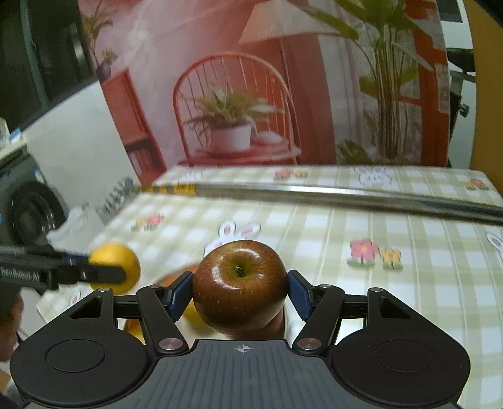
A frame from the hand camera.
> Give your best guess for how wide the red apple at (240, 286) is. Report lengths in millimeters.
51 mm
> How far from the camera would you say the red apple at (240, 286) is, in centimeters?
11.4 cm
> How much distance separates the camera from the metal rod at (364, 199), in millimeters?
344 mm
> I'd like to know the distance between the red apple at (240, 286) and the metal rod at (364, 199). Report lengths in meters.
0.311 m
